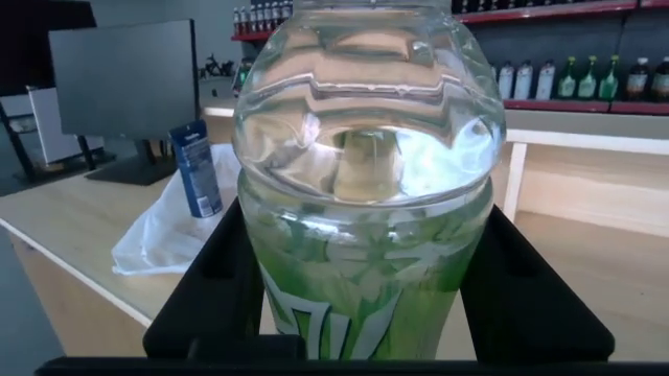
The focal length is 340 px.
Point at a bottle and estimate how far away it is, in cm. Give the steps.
Pixel: (547, 73)
Edge pixels: (542, 99), (549, 60)
Size in pixels = sqrt((549 - 542)^2 + (99 - 60)^2) = 40 px
Actual size ≈ 18.2 cm
Distance from the camera = focal length * actual size / size in pixels = 340 * 18.2 / 40 = 154.7 cm
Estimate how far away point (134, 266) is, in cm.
49.8
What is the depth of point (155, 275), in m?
0.523
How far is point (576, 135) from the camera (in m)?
0.439
